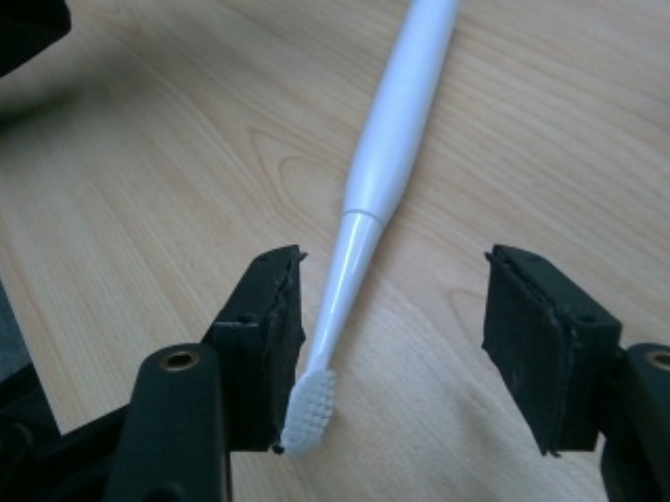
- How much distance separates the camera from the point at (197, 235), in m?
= 0.196
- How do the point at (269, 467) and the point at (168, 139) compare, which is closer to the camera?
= point at (269, 467)
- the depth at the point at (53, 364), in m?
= 0.174
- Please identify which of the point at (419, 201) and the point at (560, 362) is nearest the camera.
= point at (560, 362)
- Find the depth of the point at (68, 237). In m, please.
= 0.211
